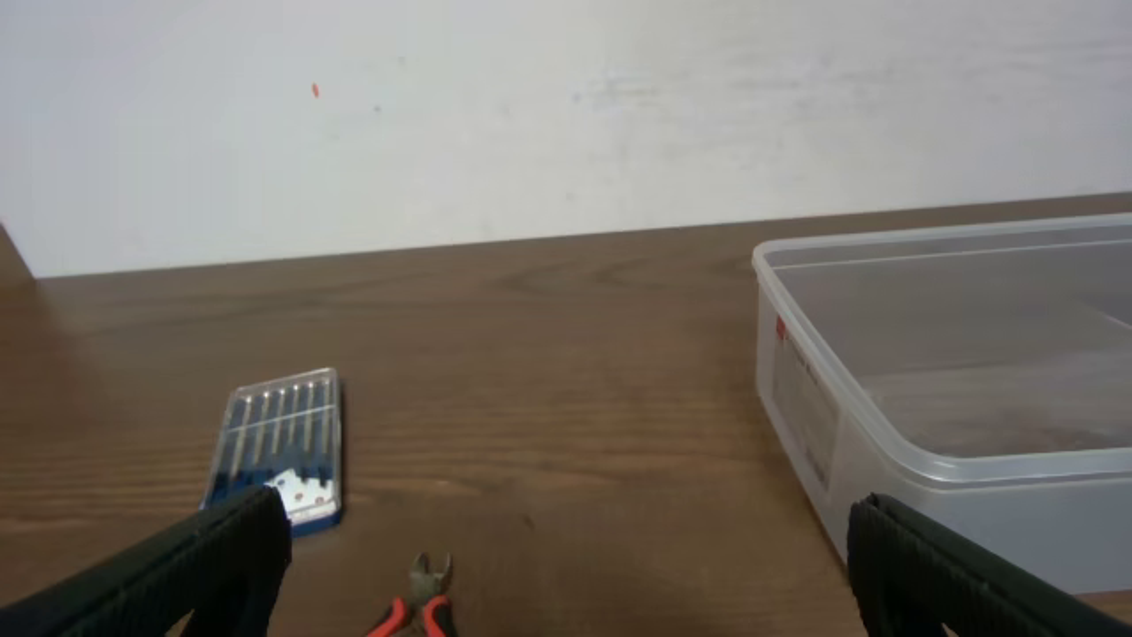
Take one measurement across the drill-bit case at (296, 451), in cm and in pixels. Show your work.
Real size ~ 7.9 cm
Edge pixels: (217, 453), (341, 451)
Size in the image = sqrt((341 - 217)**2 + (453 - 451)**2) = 124 px
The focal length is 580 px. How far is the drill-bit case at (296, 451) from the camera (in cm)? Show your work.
Distance = focal length * real size / size in the image = 580 * 7.9 / 124 = 37.0 cm
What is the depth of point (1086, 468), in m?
0.184
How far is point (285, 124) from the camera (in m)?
0.540
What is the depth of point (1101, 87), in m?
0.552
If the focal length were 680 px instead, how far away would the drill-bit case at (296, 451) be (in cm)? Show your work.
Distance = focal length * real size / size in the image = 680 * 7.9 / 124 = 43.3 cm
